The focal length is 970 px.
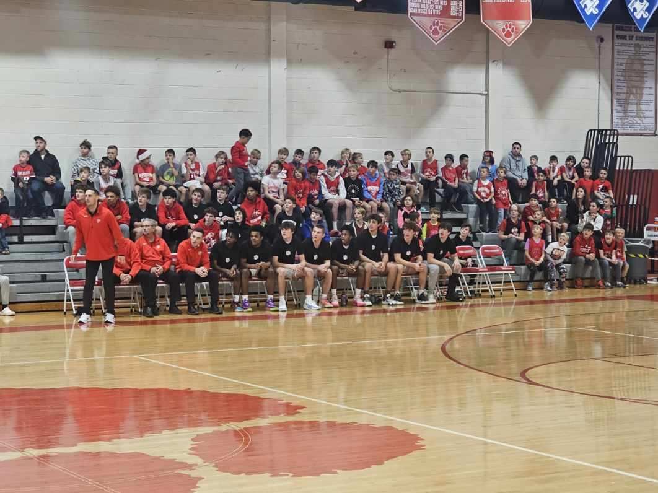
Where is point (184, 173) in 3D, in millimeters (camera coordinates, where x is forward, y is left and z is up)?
(17203, 2553, 1301)

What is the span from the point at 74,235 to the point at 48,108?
3.08 metres

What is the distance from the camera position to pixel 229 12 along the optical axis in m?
18.1

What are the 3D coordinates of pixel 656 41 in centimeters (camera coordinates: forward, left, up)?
(2236, -754, 472)

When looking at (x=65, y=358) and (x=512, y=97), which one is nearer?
(x=65, y=358)

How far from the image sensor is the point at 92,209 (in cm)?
1241

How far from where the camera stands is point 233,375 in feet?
28.4

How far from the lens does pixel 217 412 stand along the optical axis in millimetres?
7027

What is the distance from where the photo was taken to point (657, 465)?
17.8 ft

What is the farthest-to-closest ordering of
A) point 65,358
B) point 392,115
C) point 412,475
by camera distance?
point 392,115 → point 65,358 → point 412,475

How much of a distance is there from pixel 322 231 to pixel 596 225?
6.86 meters

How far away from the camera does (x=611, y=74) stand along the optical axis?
2202cm

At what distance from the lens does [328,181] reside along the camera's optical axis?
17203mm

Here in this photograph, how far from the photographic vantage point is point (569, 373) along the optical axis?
874 cm

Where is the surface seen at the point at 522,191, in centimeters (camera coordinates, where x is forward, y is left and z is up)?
(1977, -394, 112)

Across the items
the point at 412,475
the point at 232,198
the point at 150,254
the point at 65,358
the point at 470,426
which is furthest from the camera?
the point at 232,198

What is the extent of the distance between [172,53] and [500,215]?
273 inches

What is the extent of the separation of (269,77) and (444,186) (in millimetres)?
4016

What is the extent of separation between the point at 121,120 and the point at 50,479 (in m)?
12.7

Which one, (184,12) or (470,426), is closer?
(470,426)

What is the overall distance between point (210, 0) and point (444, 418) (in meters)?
12.9

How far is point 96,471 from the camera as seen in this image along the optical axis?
17.6 feet

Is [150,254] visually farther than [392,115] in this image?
No
